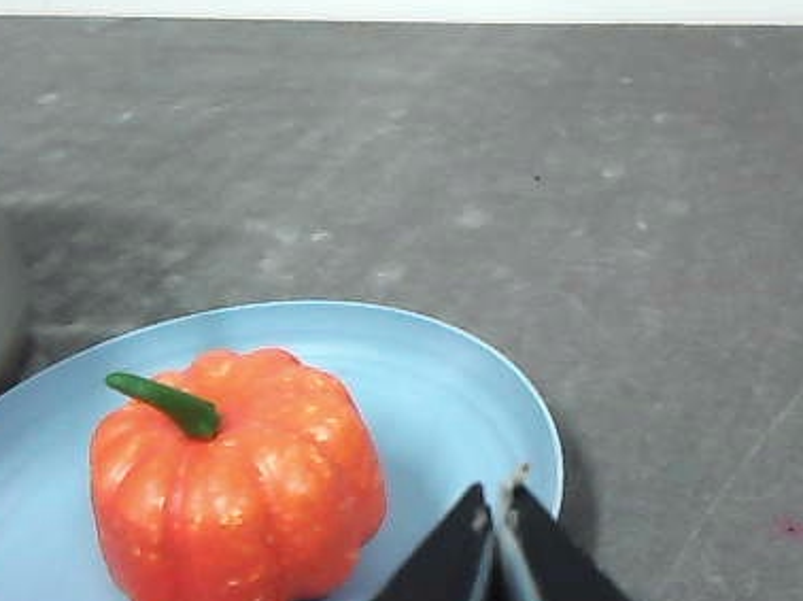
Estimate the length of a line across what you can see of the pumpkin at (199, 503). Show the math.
Physical size: about 7.5 cm
Opposite edges: (99, 548), (367, 429)
Size in the image = sqrt((367 - 99)^2 + (548 - 429)^2) = 293 px
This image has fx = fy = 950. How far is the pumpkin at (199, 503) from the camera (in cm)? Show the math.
Distance from the camera = focal length * physical size / size in the image = 950 * 7.5 / 293 = 24.3 cm
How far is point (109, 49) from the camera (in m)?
0.763
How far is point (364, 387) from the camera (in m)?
0.356
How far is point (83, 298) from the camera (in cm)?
43.3
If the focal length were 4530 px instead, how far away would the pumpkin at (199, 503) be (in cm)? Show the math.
Distance from the camera = focal length * physical size / size in the image = 4530 * 7.5 / 293 = 116.0 cm
